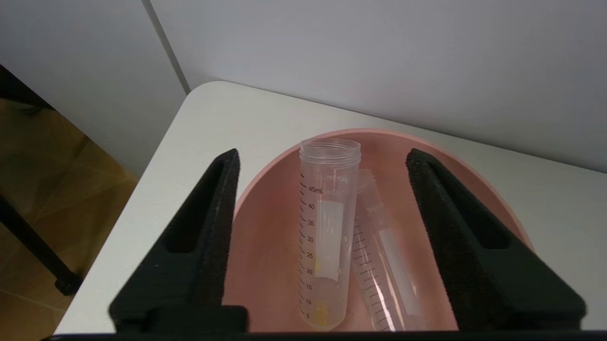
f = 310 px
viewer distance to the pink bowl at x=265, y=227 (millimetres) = 180
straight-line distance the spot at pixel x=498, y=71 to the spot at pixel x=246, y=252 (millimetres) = 189
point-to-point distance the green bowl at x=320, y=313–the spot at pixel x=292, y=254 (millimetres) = not in frame
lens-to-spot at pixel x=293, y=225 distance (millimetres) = 202
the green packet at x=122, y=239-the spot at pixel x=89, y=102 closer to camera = not in the image
